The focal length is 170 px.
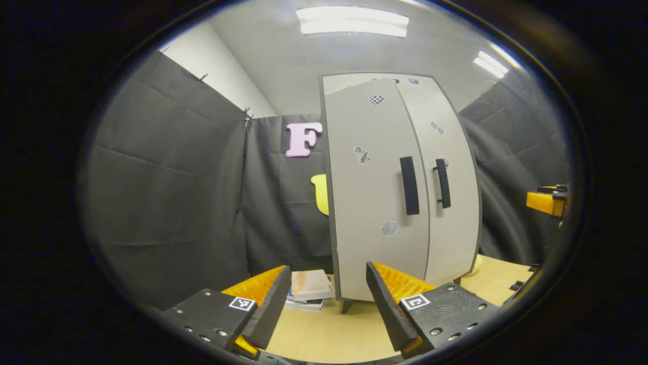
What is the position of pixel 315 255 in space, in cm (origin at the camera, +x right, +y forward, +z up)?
(-6.1, 109.9, -59.5)

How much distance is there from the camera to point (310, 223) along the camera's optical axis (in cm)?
113.6

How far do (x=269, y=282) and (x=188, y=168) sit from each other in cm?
113.8

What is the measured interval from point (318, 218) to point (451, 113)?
106.4cm

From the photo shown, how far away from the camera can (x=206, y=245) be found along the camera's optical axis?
812 mm

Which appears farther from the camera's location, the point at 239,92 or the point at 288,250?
the point at 239,92

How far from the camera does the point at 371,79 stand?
54.8 cm

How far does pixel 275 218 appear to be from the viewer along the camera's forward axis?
3.823 ft

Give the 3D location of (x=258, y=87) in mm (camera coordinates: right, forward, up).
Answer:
(-1084, 2078, 1824)

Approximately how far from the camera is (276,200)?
1188mm

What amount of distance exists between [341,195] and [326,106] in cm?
42.7

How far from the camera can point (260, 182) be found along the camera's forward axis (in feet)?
4.016

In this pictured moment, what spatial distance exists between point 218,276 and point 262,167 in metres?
1.037

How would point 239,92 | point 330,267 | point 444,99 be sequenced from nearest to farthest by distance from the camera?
point 444,99, point 330,267, point 239,92

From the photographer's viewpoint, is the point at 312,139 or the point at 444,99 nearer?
the point at 444,99

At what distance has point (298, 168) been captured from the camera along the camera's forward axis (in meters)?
1.219

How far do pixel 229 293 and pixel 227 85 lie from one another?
2173 millimetres

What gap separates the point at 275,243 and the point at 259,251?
0.564ft

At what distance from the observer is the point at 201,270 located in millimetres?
693

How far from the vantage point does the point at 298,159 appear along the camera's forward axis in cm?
123.5

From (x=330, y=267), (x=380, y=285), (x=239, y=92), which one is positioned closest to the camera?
(x=380, y=285)

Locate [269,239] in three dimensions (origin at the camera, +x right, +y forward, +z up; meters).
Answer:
(-0.425, 1.144, -0.479)

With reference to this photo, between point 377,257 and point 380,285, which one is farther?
point 377,257
